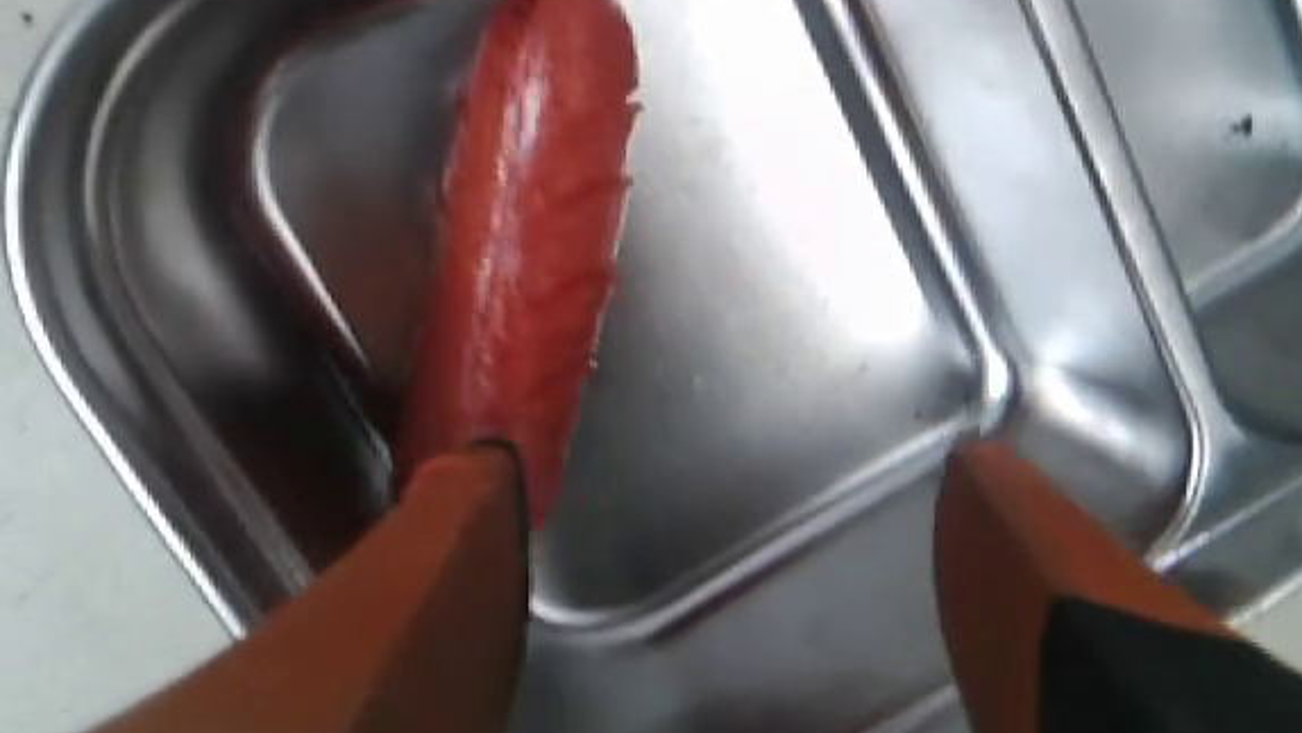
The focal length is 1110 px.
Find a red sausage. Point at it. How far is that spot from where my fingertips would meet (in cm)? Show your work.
Where the fingertips would meet: at (738, 523), depth ≈ 12.0 cm
Red sausage: at (536, 180), depth ≈ 16.5 cm
Forward = object depth − fingertip depth = 16.5 − 12.0 = 4.5 cm
Right of the fingertips ≈ -2.9 cm
Down from the fingertips ≈ -3.9 cm
Total distance = √(forward² + right² + down²) = √(4.5² + (-2.9)² + (-3.9)²) = 6.6 cm
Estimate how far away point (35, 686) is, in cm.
18.2
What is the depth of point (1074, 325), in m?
0.194
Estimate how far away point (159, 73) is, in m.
0.133
